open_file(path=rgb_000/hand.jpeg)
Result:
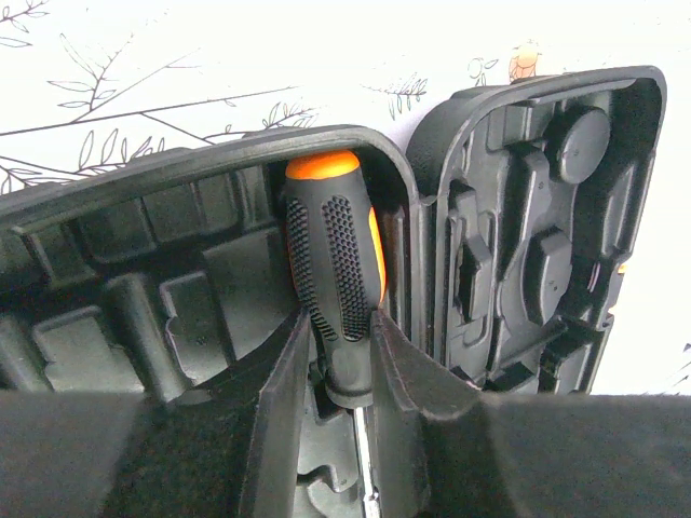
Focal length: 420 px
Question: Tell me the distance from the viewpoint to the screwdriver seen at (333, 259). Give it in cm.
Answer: The distance between the lens and the screwdriver seen at (333, 259) is 13.1 cm.

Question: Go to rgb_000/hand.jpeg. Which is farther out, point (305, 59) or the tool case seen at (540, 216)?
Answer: Of point (305, 59) and the tool case seen at (540, 216), the one sitting further away is the tool case seen at (540, 216).

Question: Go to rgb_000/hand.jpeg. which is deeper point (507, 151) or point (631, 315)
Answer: In terms of distance to the camera, between point (507, 151) and point (631, 315) the larger belongs to point (631, 315).

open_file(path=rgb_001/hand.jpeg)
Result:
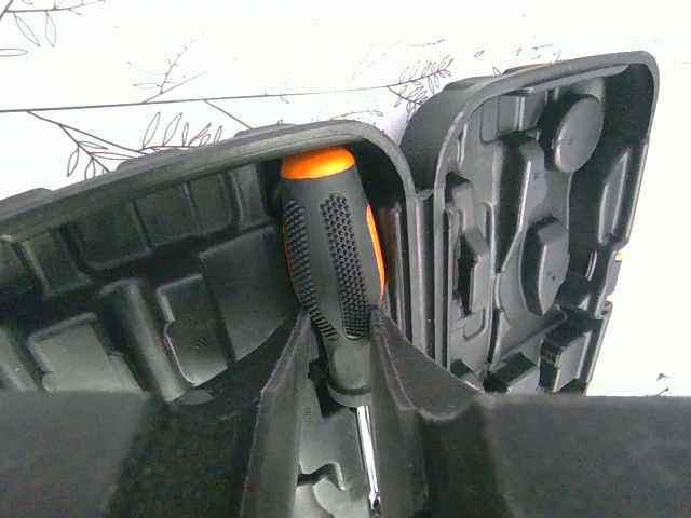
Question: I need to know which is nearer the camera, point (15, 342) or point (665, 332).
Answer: Of point (15, 342) and point (665, 332), nearest the camera position is point (15, 342).

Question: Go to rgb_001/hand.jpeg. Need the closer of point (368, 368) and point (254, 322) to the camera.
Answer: Between point (368, 368) and point (254, 322), the one that comes first in depth is point (254, 322).

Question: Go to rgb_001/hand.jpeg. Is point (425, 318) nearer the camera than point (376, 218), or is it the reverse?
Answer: In the comparison between point (425, 318) and point (376, 218), the closer to the camera is point (376, 218).

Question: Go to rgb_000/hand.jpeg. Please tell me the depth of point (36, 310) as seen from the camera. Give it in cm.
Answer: Point (36, 310) lies at roughly 10.0 cm from the camera.

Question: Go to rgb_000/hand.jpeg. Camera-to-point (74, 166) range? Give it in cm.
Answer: The distance from the camera to point (74, 166) comes out to 10.8 cm.

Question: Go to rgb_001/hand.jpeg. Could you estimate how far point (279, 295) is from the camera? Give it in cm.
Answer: Point (279, 295) is at a depth of 13.6 cm.

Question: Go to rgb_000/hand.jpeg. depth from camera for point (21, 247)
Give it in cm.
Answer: The camera sees point (21, 247) at a depth of 10.2 cm.

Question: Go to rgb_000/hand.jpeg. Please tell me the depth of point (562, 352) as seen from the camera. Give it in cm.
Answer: The estimated depth of point (562, 352) from the camera is 25.7 cm.

